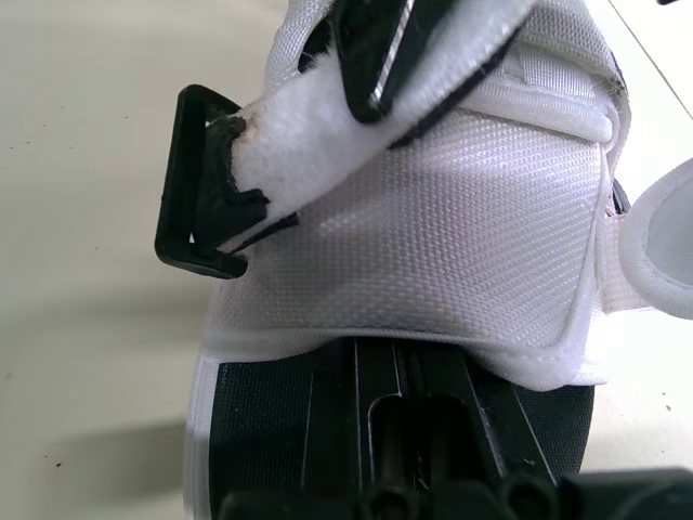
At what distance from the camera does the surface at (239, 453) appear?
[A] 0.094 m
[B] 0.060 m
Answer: [A]
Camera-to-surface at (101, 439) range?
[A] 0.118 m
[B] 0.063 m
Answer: [A]
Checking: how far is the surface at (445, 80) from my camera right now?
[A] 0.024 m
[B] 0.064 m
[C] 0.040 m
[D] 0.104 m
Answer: [B]
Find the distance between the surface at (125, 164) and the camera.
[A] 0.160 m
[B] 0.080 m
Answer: [A]
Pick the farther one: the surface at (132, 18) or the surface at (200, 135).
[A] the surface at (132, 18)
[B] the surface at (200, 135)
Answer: [A]
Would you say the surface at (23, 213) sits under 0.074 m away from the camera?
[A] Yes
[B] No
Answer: [B]
